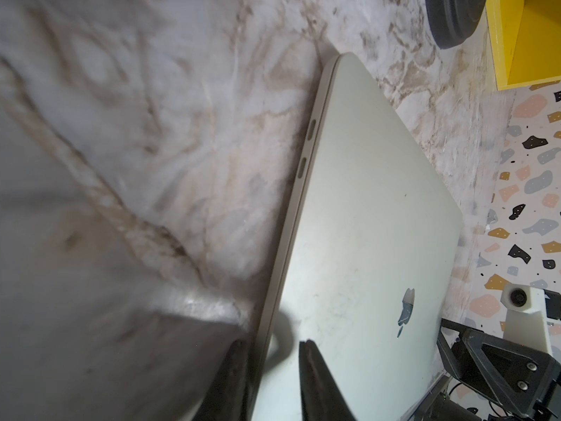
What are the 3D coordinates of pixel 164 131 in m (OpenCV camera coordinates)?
(-0.032, -0.020, 0.066)

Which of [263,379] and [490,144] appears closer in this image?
[263,379]

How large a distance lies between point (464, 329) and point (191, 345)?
1.174ft

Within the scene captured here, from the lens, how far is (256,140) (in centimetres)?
8.7

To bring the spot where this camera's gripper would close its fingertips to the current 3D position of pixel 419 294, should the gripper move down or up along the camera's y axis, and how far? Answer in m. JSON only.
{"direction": "down", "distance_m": 0.023}

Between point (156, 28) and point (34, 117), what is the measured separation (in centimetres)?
3.4

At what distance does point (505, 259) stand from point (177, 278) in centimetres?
80.0

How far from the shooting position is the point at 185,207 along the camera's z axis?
0.237 feet

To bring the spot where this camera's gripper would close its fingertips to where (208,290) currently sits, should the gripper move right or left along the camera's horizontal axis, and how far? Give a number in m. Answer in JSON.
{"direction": "left", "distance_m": 0.024}

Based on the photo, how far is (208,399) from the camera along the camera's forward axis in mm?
64

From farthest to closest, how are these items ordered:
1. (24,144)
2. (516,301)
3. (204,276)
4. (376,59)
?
(516,301)
(376,59)
(204,276)
(24,144)

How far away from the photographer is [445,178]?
0.885 feet

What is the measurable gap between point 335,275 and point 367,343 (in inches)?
2.79

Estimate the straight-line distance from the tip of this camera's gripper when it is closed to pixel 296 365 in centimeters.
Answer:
2.0

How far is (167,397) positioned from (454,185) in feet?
1.182

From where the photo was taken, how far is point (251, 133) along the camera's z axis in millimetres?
85

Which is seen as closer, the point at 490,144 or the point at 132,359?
the point at 132,359

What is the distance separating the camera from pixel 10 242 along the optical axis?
48mm

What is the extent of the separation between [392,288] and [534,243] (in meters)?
0.660

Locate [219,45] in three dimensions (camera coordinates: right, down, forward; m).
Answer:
(-0.019, -0.047, 0.074)

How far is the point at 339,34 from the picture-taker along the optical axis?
111mm

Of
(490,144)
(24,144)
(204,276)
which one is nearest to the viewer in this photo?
(24,144)

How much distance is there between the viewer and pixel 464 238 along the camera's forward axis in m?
0.402

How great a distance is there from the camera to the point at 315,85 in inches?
4.10

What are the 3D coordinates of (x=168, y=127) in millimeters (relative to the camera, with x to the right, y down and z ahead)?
(-31, -22, 66)

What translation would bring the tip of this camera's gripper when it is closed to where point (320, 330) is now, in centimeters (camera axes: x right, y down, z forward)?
(2.1, 0.2, 2.1)

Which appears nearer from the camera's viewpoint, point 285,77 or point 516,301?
point 285,77
